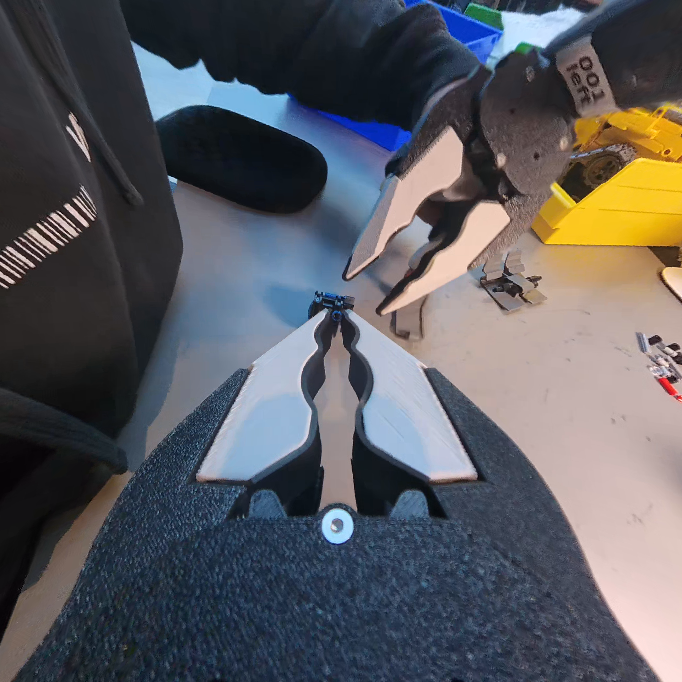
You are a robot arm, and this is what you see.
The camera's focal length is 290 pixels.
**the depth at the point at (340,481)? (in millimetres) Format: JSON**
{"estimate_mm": 165}

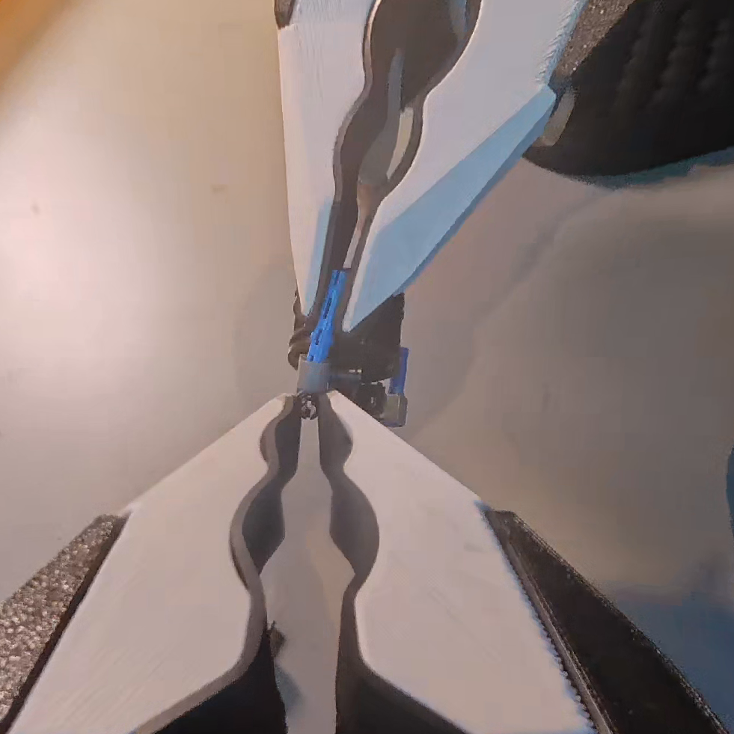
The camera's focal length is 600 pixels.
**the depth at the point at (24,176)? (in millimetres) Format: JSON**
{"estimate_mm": 289}

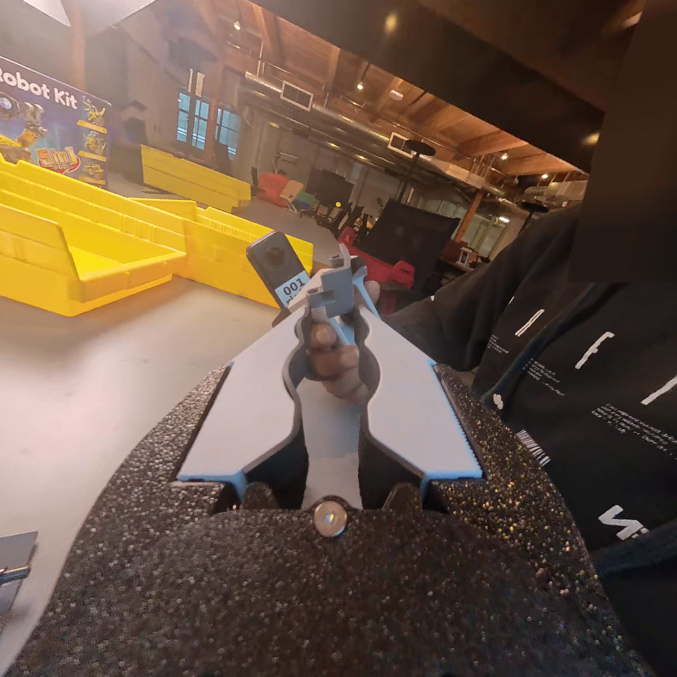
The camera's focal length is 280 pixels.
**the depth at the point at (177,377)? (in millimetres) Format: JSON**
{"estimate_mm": 284}

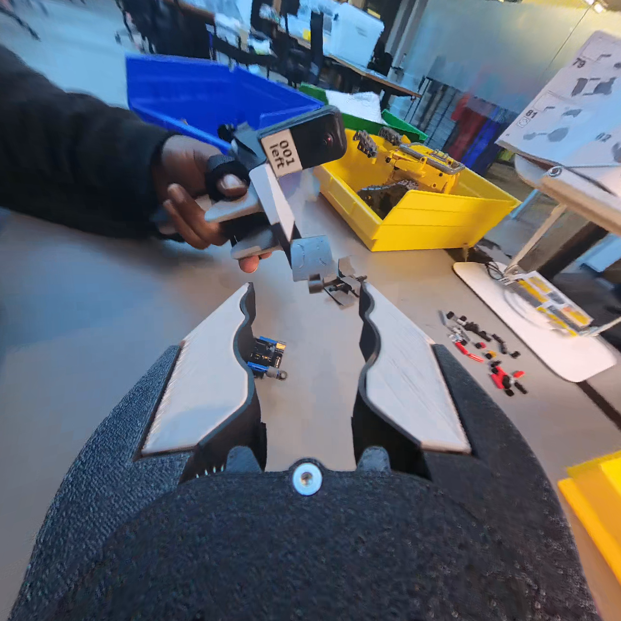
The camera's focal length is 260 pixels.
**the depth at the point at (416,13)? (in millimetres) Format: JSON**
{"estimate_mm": 4529}

